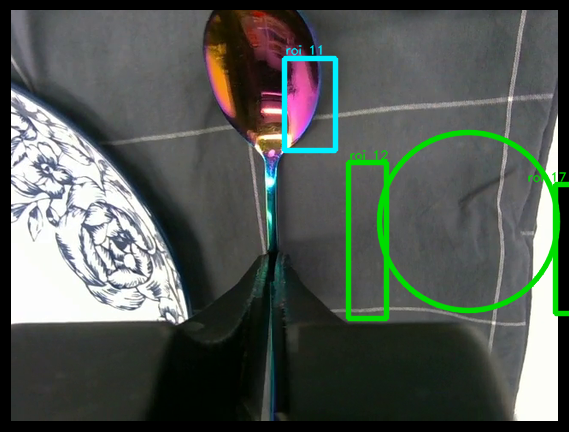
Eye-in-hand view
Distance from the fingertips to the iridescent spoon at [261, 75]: 7.6 cm.
